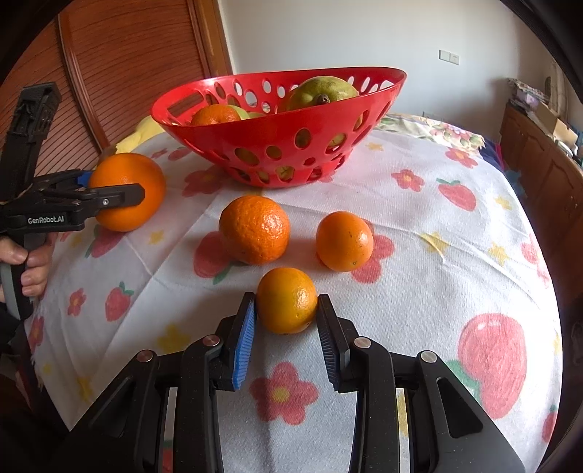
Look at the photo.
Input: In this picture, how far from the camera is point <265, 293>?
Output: 10.9 centimetres
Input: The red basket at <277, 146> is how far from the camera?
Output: 13.2 centimetres
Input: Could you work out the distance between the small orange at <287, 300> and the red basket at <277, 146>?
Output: 9.3 centimetres
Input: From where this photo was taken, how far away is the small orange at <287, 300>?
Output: 10.4 centimetres
